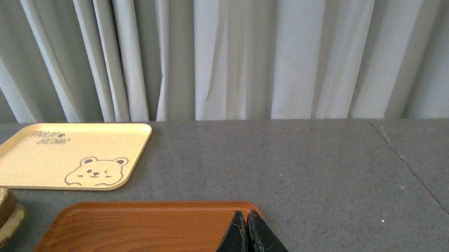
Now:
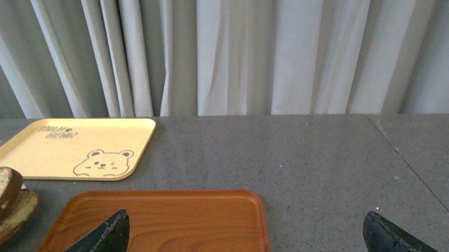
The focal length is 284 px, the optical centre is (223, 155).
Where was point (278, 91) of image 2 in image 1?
[279, 95]
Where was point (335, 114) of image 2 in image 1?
[337, 119]
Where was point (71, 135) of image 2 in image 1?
[63, 141]
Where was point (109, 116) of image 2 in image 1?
[104, 120]
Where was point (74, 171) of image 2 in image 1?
[66, 180]
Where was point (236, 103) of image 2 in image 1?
[235, 107]
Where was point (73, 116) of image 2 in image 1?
[66, 120]
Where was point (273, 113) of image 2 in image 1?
[273, 117]
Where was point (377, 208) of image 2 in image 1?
[383, 221]
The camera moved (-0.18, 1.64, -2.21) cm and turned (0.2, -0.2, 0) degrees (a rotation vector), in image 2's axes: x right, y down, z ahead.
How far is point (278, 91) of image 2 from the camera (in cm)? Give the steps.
In image 1: (279, 95)
Lens distortion: small
With the camera's turn undone = (279, 95) rotated by (-0.2, 0.2, 0) degrees = (280, 96)
Parallax in y = 96 - 91 = 5 px, too small to triangulate
Depth by eye: about 66.9 cm
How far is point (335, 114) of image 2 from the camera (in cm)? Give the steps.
In image 1: (337, 119)
Lens distortion: small
With the camera's turn undone = (337, 119) rotated by (-0.2, 0.2, 0) degrees = (338, 120)
Parallax in y = 120 - 114 = 6 px, too small to triangulate
Depth by eye: about 70.7 cm
